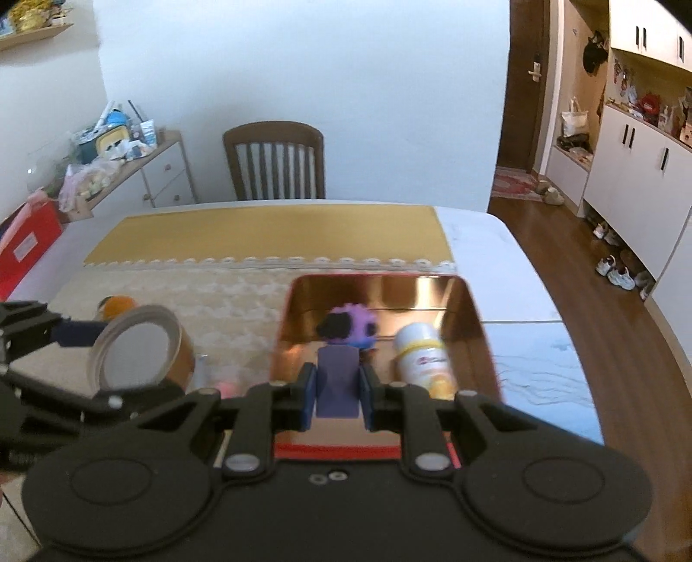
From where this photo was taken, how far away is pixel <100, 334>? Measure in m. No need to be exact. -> About 0.17 metres
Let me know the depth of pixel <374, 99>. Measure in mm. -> About 996 millimetres
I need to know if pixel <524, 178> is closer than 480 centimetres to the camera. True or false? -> True
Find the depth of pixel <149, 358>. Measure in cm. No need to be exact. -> About 16 centimetres
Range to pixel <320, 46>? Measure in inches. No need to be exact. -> About 34 inches
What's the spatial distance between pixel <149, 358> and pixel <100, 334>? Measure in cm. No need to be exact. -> About 5 centimetres
